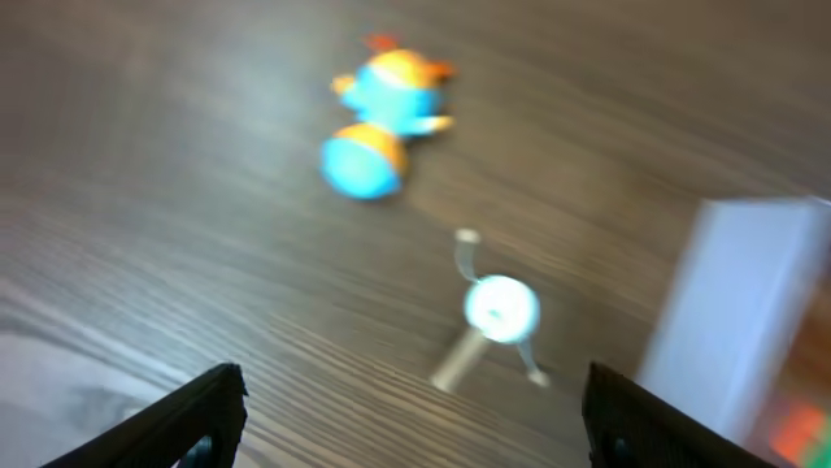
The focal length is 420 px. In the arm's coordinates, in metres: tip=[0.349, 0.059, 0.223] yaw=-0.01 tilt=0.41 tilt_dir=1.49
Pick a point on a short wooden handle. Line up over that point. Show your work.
Short wooden handle: at (471, 345)
Going straight down, the gripper lands at: (405, 262)
Error right in the image: about 0.051 m
Error up in the image: about -0.062 m
Image right, in the arm's axes = (cos(yaw), sin(yaw)) = (cos(-0.01), sin(-0.01)) = (1.000, -0.010)
Image up, in the arm's axes = (-sin(yaw), cos(yaw)) = (0.010, 1.000)
Move = error right * image right + error up * image up = 0.051 * (1.000, -0.010) + (-0.062) * (0.010, 1.000) = (0.050, -0.063) m
Goal = tip + move = (0.349, 0.059) + (0.050, -0.063) = (0.399, -0.004) m
Distance to move = sqrt(0.050^2 + (-0.063)^2) = 0.080 m
Already lined up (within 0.02 m)? 0.080 >= 0.02, so no
